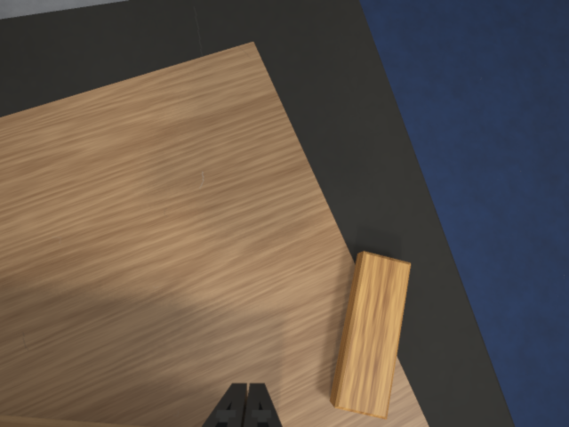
Identify the one nearer the gripper fingertips: the block near (x=371, y=335) or the spot at (x=60, y=425).
A: the spot at (x=60, y=425) B: the block near (x=371, y=335)
-> B
Which vertical adjustment, up or down in the camera picture, aims the jaws straight at the spot at (x=280, y=132)?
A: down B: up
-> B
How far does the TCP still need to travel forward to reach the level of the spot at (x=280, y=132)?
A: 114 mm B: 54 mm
-> A
Determine the axial distance between the fingertips and the spot at (x=84, y=43).
A: 205 mm B: 134 mm
-> B
hmm, the spot at (x=84, y=43)... left of my hand or right?
A: right B: left
-> B
